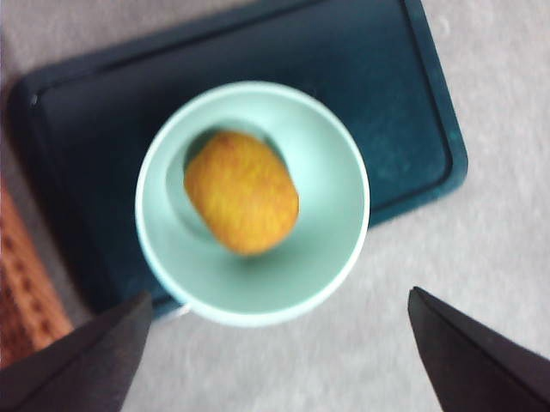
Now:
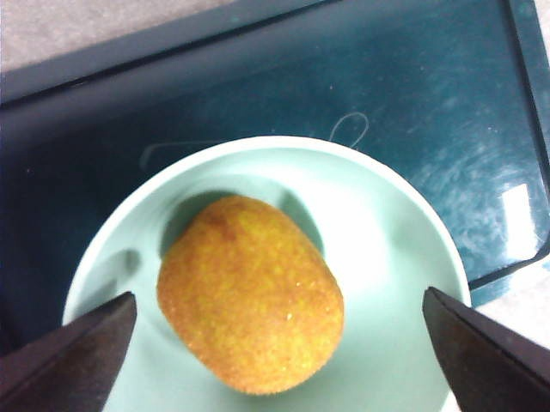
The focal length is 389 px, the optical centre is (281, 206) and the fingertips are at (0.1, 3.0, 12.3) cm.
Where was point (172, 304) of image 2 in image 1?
[195, 187]
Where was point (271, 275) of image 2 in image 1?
[254, 171]
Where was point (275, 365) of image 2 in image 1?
[256, 227]
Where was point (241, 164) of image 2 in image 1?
[236, 106]
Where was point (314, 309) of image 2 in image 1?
[280, 194]
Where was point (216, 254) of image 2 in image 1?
[222, 157]
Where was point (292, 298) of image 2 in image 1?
[267, 186]
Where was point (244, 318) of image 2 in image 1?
[238, 195]
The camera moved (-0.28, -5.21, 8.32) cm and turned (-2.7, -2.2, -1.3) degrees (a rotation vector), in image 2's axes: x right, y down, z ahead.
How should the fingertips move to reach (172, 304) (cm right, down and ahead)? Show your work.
Same point in image 1: (195, 187)
Lens distortion: small
Without the rotation = (195, 187) rotated by (2.7, 2.2, 1.3) degrees = (211, 167)
Parallax in y = 167 - 304 = -137 px
Pixels from centre = 167 - 206 = -39 px
Depth = (focal length * move down - pixels from centre * move ahead) / parallax = (389 * (-5.21) - (-39) * 8.32) / (-137) = (-2026.69 - (-324.48)) / (-137) = -1702.21 / (-137) = 12.4 cm
Right of the camera = (x - centre x) * depth / focal length = (172 - 281) * 12.4 / 389 = -3.5 cm
Down from the camera = (y - centre y) * depth / focal length = (304 - 206) * 12.4 / 389 = 3.1 cm
From the fingertips = (right, down, depth) - fingertips = (-3.5, 3.1, 12.4) - (0.1, 3.0, 12.3) = (-3.6, 0.1, 0.1) cm
Between the fingers? maybe
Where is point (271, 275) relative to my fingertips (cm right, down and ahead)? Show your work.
Same point in image 1: (254, 171)
Lens distortion: small
Without the rotation = (254, 171) rotated by (2.7, 2.2, 1.3) degrees = (270, 152)
Parallax in y = 152 - 275 = -123 px
Pixels from centre = 152 - 206 = -54 px
Depth = (focal length * move down - pixels from centre * move ahead) / parallax = (389 * (-5.21) - (-54) * 8.32) / (-123) = (-2026.69 - (-449.28)) / (-123) = -1577.41 / (-123) = 12.8 cm
Right of the camera = (x - centre x) * depth / focal length = (271 - 281) * 12.8 / 389 = -0.3 cm
Down from the camera = (y - centre y) * depth / focal length = (275 - 206) * 12.8 / 389 = 2.3 cm
From the fingertips = (right, down, depth) - fingertips = (-0.3, 2.3, 12.8) - (0.1, 3.0, 12.3) = (-0.4, -0.7, 0.5) cm
Between the fingers? maybe
